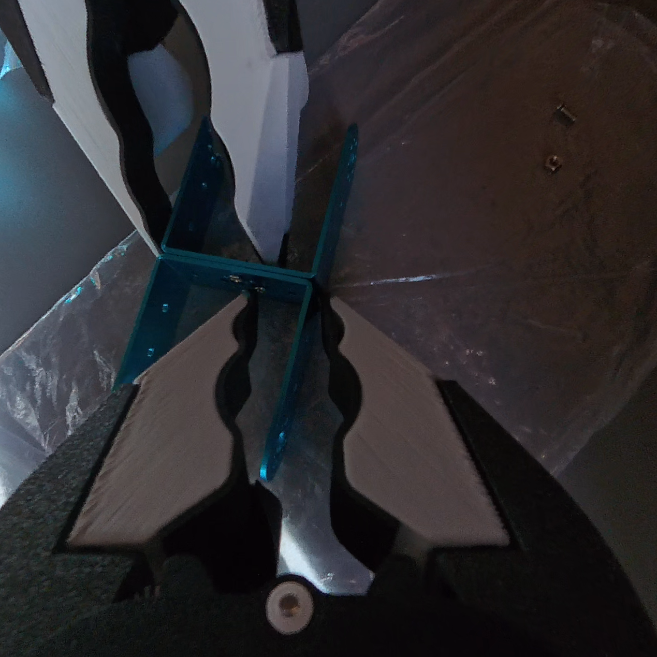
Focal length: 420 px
- Quick check: how far is pixel 393,646 from pixel 48,80? (in cm)
- about 16.4 cm
- Estimate how far from the lens pixel 393,646 is. (in cm)
- about 4.8 cm
- In three-dimensional space, how far apart are pixel 642,121 and pixel 206,23? (in cm)
- about 15.8 cm
- How far from the camera would you say pixel 225,342 is? (in cm)
- about 10.5 cm
- depth from camera for pixel 206,23
(in cm)
- about 10.3 cm
- What's the camera's distance to pixel 48,80? (in cm)
- about 12.3 cm
- At what distance from the camera does pixel 232,519 appear? (in cm)
- about 6.9 cm
- From where this photo was taken, how far away is pixel 642,121? (in cm)
- about 16.6 cm
